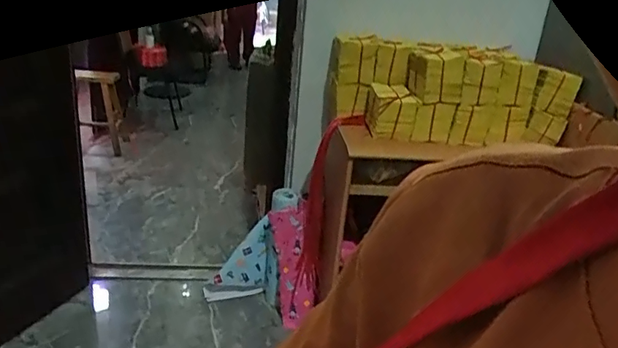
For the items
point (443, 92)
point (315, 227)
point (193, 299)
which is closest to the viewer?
point (443, 92)

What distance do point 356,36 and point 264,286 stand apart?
1.120 metres

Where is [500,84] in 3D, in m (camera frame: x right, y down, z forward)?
(0.619, -0.290, 1.675)

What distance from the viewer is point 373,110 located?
1700 millimetres

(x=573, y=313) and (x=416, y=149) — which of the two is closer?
(x=573, y=313)

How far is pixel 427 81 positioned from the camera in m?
1.620

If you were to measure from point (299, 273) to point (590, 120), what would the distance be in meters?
1.156

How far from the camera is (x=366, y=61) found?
1.802 metres

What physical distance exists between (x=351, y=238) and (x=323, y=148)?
1.091 ft

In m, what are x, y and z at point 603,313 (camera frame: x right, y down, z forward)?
(0.085, 0.040, 0.149)

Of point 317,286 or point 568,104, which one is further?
point 317,286

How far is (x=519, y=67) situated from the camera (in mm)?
1688

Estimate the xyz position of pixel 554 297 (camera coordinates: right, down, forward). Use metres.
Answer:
(0.077, 0.039, 0.163)

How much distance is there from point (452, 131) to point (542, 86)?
1.103 feet

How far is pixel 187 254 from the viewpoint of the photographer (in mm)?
2589

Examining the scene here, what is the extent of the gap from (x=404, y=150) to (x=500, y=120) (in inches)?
13.11

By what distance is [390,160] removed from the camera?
1.685 metres

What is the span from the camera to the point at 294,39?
6.600 feet

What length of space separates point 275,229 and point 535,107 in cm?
102.3

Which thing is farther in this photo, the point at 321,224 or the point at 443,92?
the point at 321,224

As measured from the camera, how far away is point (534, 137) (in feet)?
5.677

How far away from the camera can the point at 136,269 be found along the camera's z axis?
7.704ft

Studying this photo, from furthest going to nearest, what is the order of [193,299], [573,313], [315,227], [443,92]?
[193,299] → [315,227] → [443,92] → [573,313]
